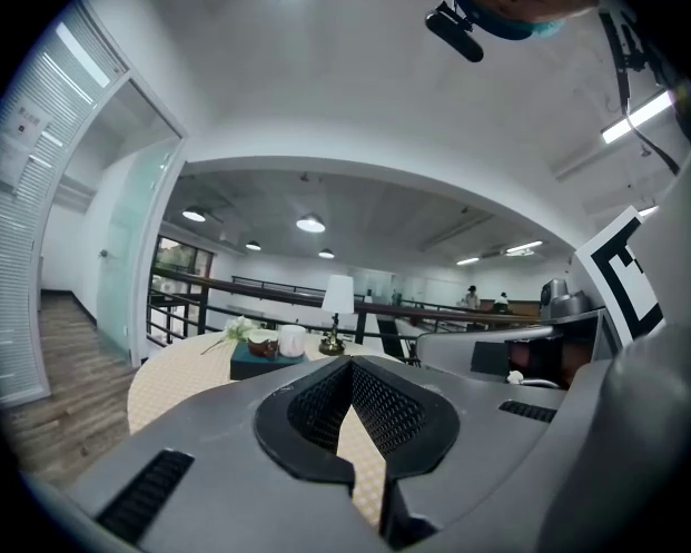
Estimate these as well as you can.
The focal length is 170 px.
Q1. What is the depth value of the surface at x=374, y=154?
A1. Approximately 1264mm.

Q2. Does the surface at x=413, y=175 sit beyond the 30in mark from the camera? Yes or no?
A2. Yes.

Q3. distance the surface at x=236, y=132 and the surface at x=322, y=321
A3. Approximately 5165mm.

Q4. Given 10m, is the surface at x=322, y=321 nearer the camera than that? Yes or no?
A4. Yes.

